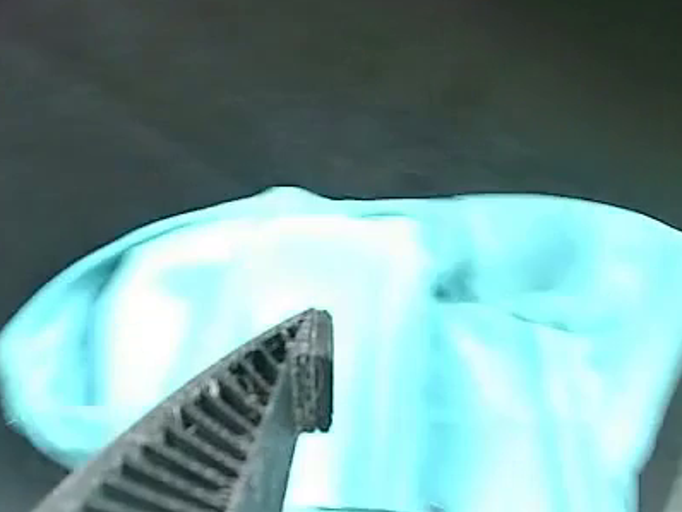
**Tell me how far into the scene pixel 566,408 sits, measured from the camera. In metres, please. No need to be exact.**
about 0.31 metres

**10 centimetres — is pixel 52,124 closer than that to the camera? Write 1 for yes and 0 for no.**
0

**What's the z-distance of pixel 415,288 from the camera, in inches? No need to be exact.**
about 12 inches

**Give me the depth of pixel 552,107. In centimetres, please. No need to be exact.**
about 35 centimetres

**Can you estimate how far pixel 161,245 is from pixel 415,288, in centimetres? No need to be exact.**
about 10 centimetres

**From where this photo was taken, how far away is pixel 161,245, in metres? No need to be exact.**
about 0.31 metres

